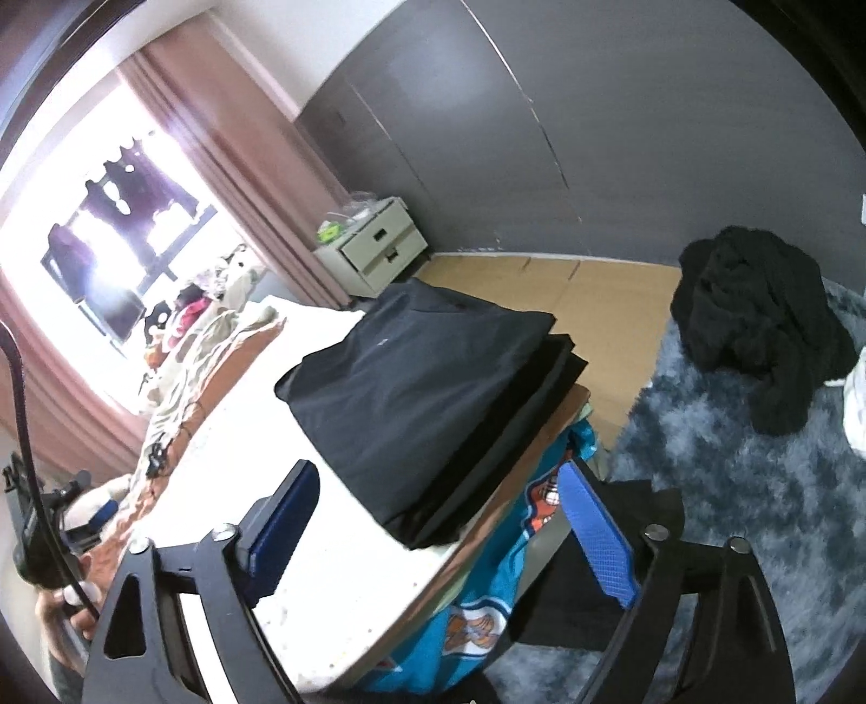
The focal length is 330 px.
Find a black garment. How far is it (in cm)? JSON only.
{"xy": [419, 372], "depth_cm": 33.3}
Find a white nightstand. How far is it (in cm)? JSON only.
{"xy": [380, 245], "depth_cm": 149.5}
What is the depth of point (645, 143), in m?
0.606
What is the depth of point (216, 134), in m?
1.090
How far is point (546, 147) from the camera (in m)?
0.841
